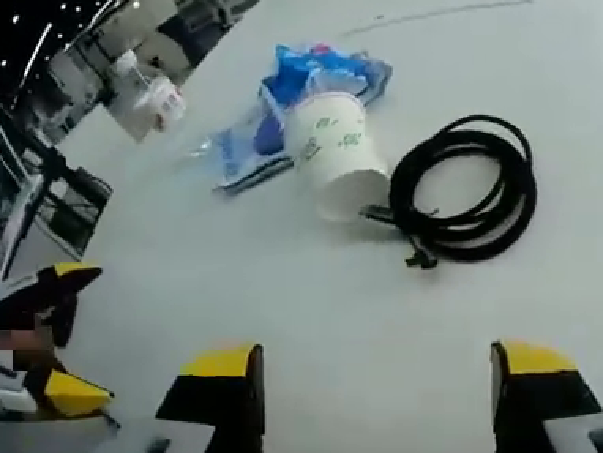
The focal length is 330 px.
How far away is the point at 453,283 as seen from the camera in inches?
7.12

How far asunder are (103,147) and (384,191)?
2041mm

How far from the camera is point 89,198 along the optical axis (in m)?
0.78

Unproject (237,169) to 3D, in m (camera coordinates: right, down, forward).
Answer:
(-0.069, -0.059, 0.347)

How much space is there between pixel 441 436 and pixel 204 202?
322 millimetres

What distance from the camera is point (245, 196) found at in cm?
33.3

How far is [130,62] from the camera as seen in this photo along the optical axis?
1.113ft

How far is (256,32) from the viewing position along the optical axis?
68.1cm

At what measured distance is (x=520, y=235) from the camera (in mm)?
169

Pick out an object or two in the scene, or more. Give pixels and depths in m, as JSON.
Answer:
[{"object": "cup", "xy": [333, 152], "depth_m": 0.214}]

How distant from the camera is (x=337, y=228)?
0.822ft

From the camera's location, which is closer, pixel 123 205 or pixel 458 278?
pixel 458 278

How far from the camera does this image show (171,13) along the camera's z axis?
2.81m

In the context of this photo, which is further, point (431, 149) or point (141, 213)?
point (141, 213)

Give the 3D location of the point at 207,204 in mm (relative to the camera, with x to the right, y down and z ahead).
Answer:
(-106, -23, 364)

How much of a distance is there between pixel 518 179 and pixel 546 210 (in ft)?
0.09

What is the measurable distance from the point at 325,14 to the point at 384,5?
0.422ft

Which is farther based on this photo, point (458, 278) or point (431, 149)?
point (431, 149)
